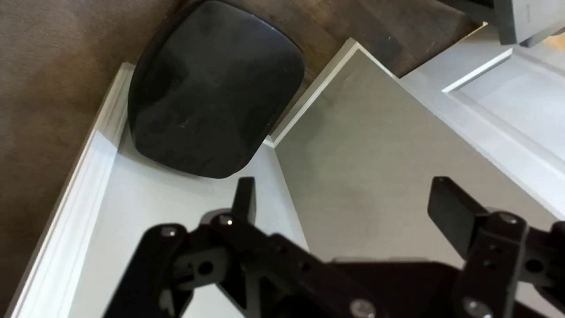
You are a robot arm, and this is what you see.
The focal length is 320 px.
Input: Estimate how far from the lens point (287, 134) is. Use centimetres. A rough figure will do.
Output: 135 centimetres
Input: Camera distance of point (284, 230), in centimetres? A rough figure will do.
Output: 98 centimetres
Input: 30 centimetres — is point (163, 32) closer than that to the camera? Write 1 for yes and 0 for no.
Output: 0
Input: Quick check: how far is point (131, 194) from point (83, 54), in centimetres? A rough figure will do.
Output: 71 centimetres
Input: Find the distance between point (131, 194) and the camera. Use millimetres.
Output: 658 millimetres
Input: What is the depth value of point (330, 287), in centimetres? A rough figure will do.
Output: 8 centimetres
